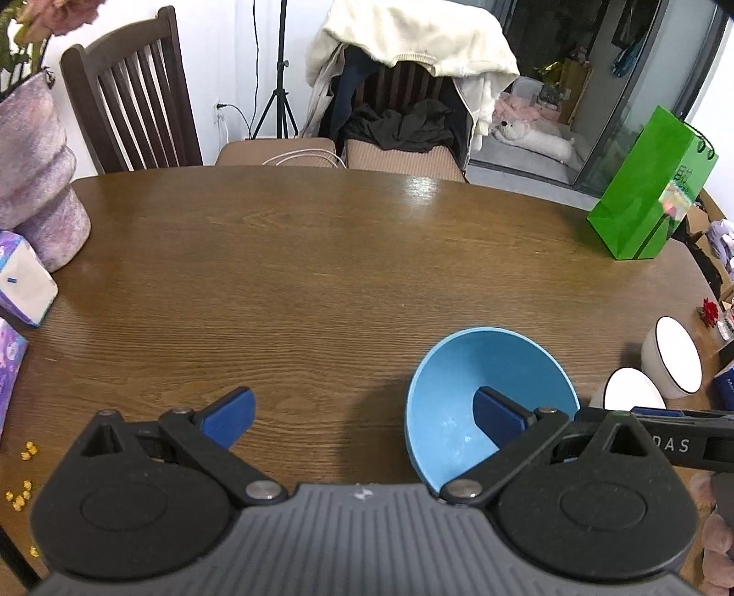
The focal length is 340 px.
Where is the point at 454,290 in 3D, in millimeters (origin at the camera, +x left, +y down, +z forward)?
(-98, -18, 375)

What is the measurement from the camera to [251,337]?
12.10 inches

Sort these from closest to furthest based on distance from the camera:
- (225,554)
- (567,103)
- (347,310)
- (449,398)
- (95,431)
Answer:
(225,554)
(95,431)
(449,398)
(347,310)
(567,103)

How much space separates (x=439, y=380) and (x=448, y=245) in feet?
0.683

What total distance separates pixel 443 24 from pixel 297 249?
0.957 meters

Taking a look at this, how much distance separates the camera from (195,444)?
7.3 cm

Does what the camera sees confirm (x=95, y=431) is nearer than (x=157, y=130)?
Yes

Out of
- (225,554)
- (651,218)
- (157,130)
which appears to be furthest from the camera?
(157,130)

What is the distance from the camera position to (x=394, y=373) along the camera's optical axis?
12.14 inches

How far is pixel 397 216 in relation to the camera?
433 millimetres

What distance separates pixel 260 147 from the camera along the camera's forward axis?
0.970 m

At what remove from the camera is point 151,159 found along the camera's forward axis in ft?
2.140

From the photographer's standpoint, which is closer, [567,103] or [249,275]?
[249,275]

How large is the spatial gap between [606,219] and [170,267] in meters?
0.667

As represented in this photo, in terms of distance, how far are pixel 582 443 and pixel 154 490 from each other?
11.1 centimetres

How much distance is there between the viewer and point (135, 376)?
0.862 ft

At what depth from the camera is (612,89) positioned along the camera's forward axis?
2.112 metres

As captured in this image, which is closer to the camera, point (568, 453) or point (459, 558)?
point (459, 558)

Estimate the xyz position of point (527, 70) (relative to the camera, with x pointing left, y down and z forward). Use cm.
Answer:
(-171.7, -252.8, 272.4)

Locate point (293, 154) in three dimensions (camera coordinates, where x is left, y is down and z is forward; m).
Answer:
(0.220, -0.458, 0.948)

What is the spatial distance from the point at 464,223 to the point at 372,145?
0.689 m

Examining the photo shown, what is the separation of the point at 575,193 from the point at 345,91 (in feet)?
6.450

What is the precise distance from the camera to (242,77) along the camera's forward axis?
1221mm
